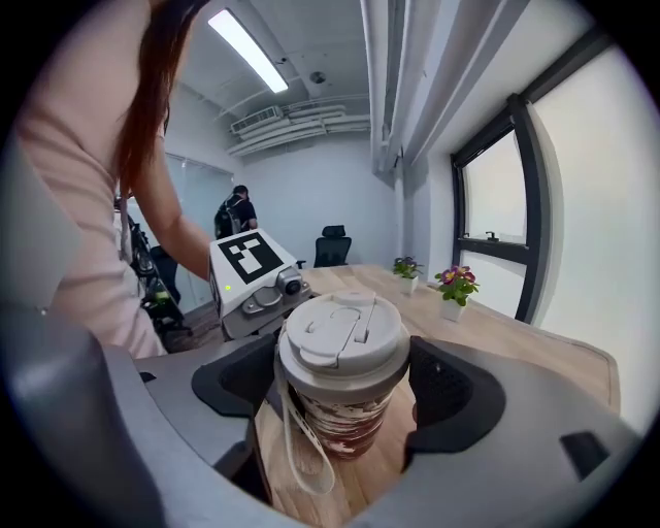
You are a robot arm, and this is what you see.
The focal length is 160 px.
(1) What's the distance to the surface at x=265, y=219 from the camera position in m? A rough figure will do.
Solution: 2.9 meters.
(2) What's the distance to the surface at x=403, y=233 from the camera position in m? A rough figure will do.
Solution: 2.1 meters.
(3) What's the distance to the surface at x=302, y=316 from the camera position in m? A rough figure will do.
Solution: 0.1 meters.
